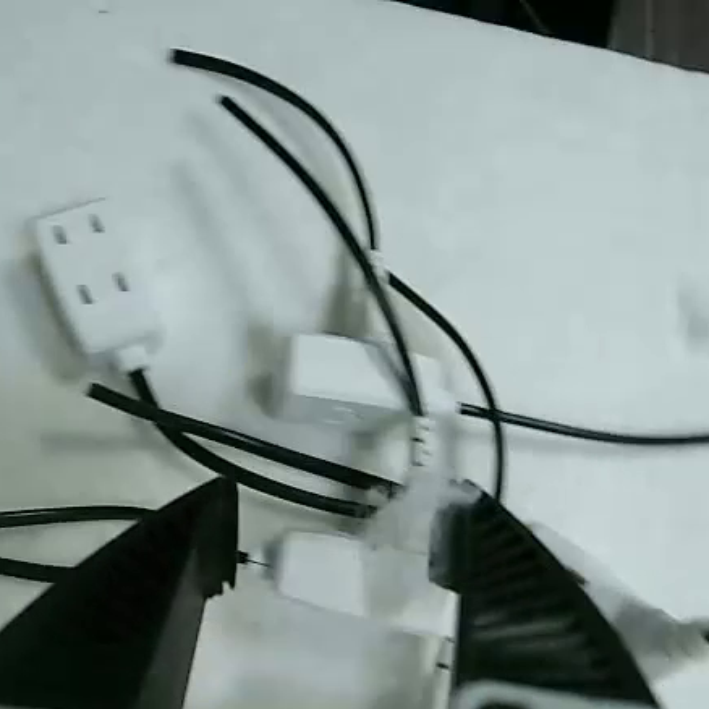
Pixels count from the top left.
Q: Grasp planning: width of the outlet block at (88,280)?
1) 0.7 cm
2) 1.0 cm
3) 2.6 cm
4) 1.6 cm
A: 3
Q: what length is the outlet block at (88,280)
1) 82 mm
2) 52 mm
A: 2
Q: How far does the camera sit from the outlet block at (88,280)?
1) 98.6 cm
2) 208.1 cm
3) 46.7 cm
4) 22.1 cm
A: 4
